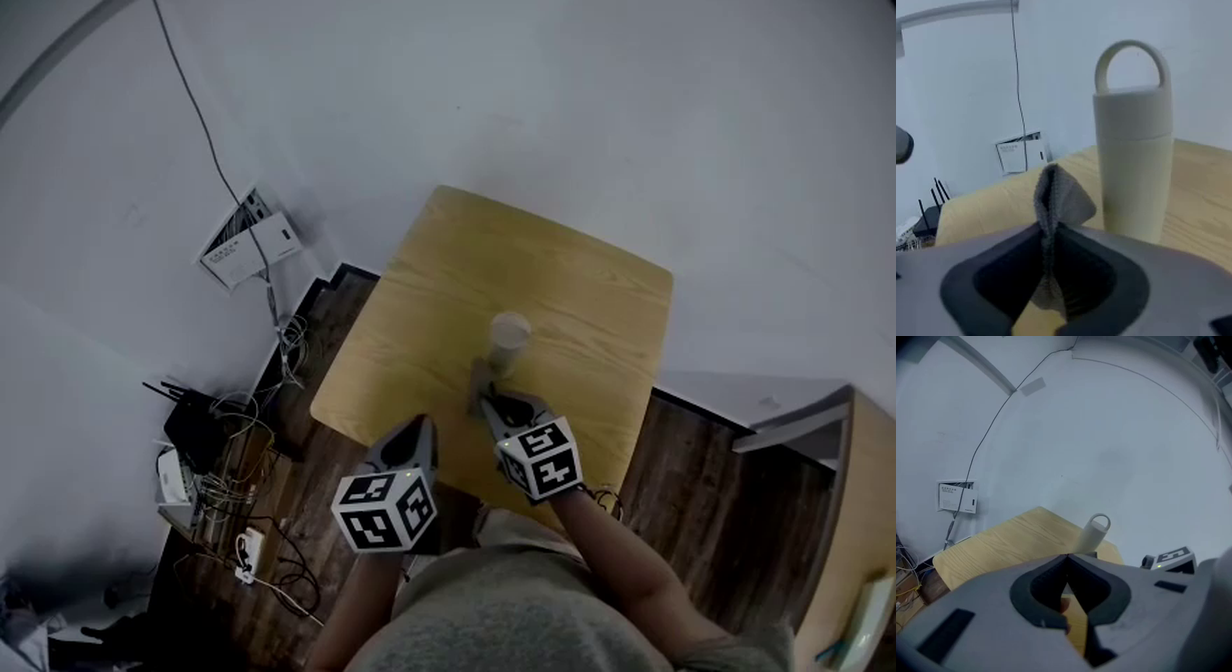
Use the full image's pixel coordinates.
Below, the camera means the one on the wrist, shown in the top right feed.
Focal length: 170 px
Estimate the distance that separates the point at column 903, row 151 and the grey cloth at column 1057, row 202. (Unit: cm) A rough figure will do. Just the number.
11
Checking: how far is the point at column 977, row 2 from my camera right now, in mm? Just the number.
528
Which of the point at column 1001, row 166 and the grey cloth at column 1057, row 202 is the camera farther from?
point at column 1001, row 166
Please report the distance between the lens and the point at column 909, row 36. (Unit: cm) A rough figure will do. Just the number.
46
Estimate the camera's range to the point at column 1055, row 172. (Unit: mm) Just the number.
108
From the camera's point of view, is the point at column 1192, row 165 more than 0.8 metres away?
No
